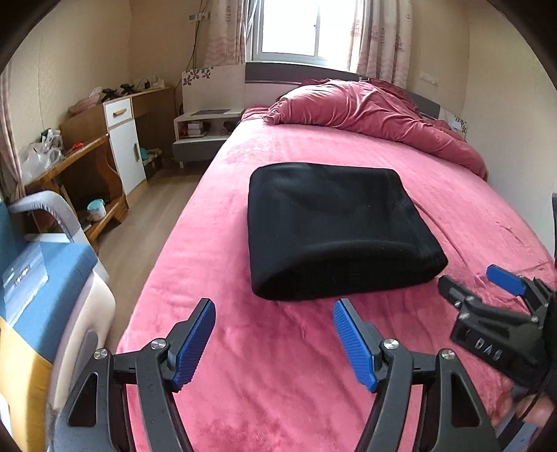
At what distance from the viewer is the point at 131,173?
48.77 inches

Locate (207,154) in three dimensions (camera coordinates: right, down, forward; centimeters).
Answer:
(-52.8, -71.0, 155.4)

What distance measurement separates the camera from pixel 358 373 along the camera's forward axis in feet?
0.239

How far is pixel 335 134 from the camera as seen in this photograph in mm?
921

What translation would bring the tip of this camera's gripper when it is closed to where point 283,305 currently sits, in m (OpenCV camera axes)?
(0.012, 0.039, 0.112)

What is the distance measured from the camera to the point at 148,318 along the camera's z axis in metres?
0.211

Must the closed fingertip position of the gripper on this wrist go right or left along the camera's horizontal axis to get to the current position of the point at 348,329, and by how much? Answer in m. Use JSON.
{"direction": "right", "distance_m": 0.037}

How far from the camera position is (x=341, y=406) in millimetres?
155

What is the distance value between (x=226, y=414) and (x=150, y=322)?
13.5 cm

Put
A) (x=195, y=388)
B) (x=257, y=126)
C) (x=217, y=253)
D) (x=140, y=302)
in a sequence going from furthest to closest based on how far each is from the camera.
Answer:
(x=257, y=126) → (x=217, y=253) → (x=140, y=302) → (x=195, y=388)

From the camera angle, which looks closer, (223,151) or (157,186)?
(223,151)

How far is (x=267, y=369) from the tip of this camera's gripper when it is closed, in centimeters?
10.6

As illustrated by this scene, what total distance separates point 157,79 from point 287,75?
1.278 metres

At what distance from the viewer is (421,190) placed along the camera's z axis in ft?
1.784

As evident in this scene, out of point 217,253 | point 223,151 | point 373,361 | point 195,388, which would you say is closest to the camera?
point 373,361

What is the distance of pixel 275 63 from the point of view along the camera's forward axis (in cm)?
132.1

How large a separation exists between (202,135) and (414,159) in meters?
1.582

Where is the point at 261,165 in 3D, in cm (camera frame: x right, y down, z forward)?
(-3.3, -21.7, 57.3)

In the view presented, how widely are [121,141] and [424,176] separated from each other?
67.51 inches

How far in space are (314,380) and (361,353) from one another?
5.40 inches

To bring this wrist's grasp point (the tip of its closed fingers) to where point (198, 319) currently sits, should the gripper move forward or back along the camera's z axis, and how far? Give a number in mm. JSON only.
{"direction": "back", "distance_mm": 35}

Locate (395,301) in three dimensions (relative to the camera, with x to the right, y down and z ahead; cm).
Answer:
(16.5, 8.0, 24.7)

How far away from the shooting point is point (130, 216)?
119.1 centimetres

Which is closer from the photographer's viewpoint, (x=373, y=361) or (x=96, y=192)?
(x=373, y=361)

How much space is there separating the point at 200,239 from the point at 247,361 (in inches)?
7.92

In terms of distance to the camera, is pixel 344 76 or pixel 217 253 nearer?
pixel 217 253

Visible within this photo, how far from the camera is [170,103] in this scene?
157.6 centimetres
